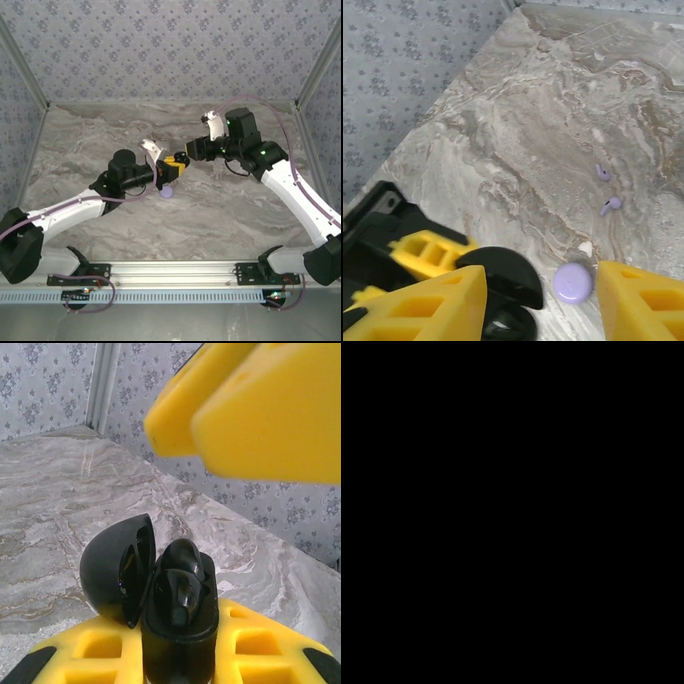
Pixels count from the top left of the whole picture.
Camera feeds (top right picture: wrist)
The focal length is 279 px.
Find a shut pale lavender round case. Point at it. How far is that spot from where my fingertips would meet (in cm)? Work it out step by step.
Where the fingertips would meet: pixel (541, 276), depth ≈ 9.3 cm
Shut pale lavender round case: pixel (573, 282), depth ≈ 34.0 cm
Ahead = object depth − fingertip depth = 34.0 − 9.3 = 24.7 cm
Right of the fingertips ≈ 4.3 cm
Down from the fingertips ≈ 10.2 cm
Straight-line distance = √(ahead² + right² + down²) = √(24.7² + 4.3² + 10.2²) = 27.1 cm
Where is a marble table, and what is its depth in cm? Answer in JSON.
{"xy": [679, 106], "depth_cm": 41.0}
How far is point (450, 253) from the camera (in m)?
0.15
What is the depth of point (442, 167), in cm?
56.5
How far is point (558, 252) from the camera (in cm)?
38.5
